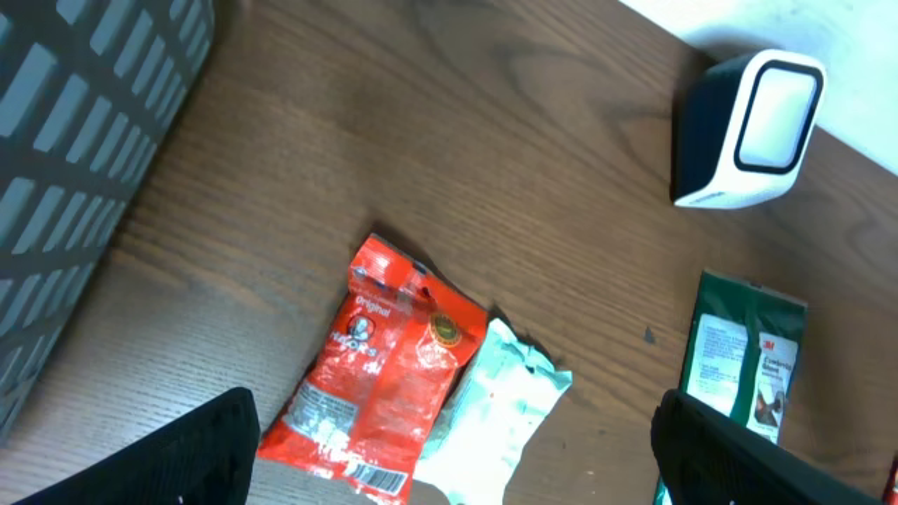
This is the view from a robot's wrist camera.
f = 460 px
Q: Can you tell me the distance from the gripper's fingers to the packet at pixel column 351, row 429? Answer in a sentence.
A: The gap from the gripper tips to the packet at pixel column 351, row 429 is around 22.8cm.
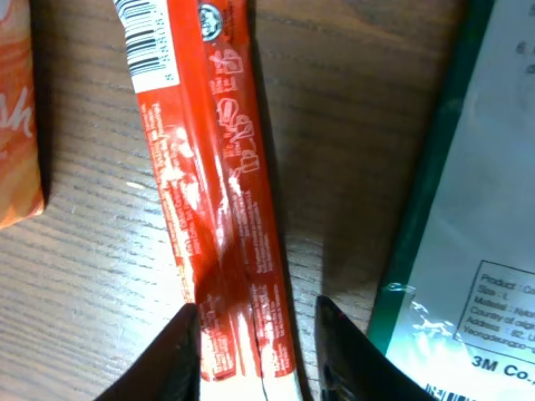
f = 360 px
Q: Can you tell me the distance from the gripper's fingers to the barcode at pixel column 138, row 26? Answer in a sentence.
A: The gap from the gripper tips to the barcode at pixel column 138, row 26 is around 7.9cm.
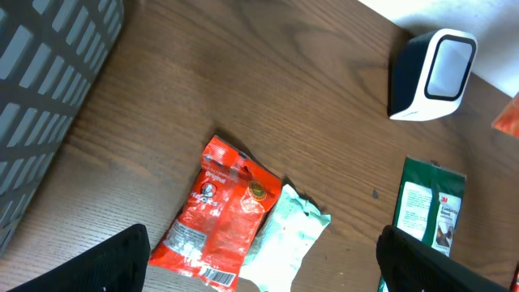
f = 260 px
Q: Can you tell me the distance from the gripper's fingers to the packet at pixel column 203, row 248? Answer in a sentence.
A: The gap from the gripper tips to the packet at pixel column 203, row 248 is around 22.7cm.
